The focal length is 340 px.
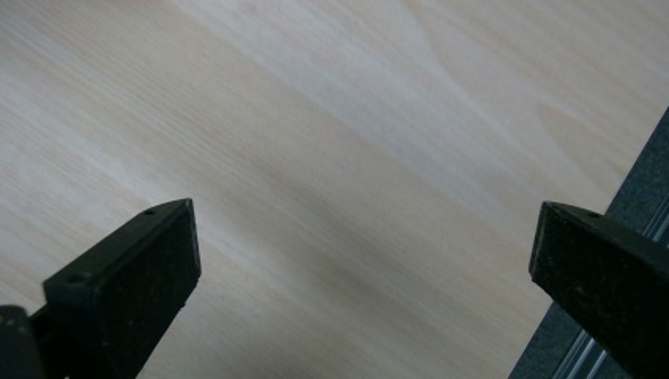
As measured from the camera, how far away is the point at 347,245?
15.8 cm

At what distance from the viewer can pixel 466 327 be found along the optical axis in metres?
0.16

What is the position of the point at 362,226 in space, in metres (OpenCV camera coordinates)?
(0.013, 0.017, 0.159)

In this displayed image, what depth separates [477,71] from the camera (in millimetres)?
165

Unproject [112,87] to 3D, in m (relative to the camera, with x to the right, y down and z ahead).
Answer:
(-0.099, -0.046, 0.153)

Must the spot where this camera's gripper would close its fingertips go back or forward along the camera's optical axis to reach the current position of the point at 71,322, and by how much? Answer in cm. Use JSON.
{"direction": "back", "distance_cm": 5.7}

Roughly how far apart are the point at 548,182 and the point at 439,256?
0.213 ft

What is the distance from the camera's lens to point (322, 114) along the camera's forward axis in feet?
0.52

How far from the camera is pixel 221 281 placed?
153 mm

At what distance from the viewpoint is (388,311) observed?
0.16 m

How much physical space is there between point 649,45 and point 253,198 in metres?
0.21

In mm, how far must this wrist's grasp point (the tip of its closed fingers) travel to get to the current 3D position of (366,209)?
47

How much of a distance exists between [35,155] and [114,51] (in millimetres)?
57

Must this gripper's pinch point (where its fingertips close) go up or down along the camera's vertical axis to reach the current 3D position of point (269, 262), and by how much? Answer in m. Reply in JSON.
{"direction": "down", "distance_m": 0.027}

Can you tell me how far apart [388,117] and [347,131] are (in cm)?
2.1

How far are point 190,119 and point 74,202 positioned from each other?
6.2 cm

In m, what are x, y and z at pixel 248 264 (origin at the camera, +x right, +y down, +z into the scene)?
(-0.038, 0.034, 0.154)

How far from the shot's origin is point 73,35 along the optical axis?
153mm

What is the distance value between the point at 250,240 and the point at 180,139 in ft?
0.18

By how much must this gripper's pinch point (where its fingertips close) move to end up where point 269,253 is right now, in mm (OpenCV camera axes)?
(-38, 22, 43)

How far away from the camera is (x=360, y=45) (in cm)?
16.2

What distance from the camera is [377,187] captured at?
0.16m
